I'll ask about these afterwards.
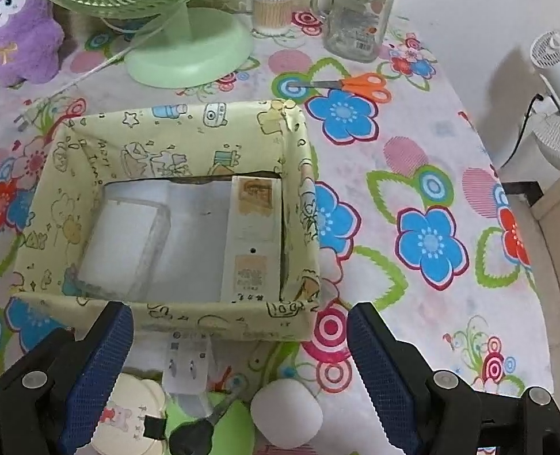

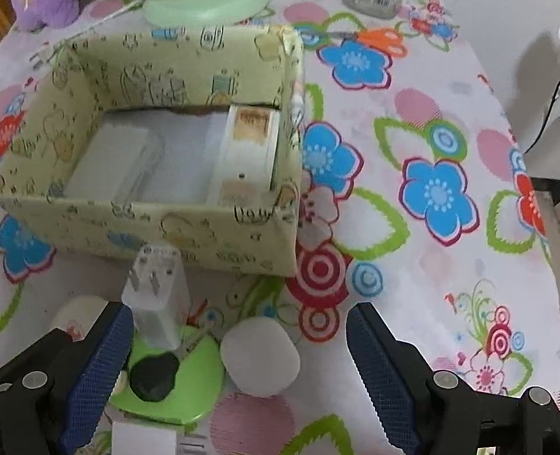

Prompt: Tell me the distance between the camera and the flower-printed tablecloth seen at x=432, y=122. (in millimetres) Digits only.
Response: 322

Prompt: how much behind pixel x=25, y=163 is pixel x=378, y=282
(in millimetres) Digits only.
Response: 61

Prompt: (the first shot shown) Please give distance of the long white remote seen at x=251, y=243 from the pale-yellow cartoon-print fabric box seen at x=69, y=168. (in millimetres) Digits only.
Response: 161

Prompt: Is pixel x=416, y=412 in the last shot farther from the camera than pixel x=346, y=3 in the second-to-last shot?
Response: no

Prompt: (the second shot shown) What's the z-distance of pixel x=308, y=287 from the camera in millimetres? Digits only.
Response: 256

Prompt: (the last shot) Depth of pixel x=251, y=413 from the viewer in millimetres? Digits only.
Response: 220

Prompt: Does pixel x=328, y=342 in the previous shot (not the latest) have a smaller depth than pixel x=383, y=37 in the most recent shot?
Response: yes

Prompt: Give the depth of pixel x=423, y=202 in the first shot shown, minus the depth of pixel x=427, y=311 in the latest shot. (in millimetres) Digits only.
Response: 86

